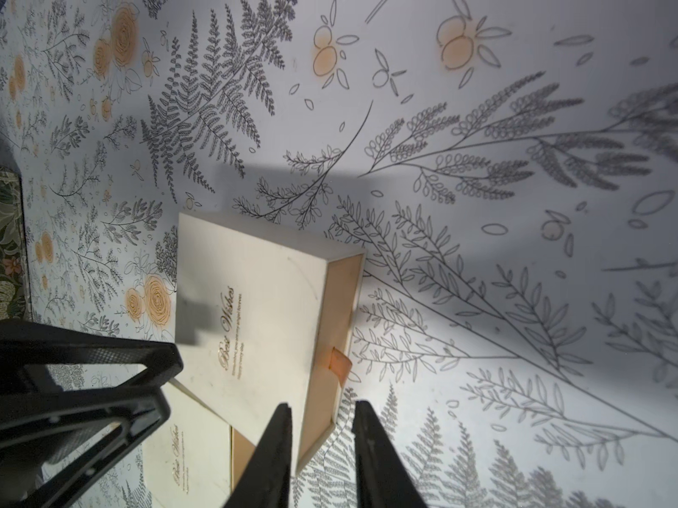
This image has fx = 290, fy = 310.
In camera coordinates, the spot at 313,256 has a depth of 10.4 centimetres.
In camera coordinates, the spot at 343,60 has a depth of 12.7 centimetres.
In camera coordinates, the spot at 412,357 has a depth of 12.7 centimetres.
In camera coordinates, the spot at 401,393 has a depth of 13.2 centimetres.
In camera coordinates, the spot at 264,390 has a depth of 12.4 centimetres.
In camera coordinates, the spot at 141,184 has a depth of 22.2 centimetres.
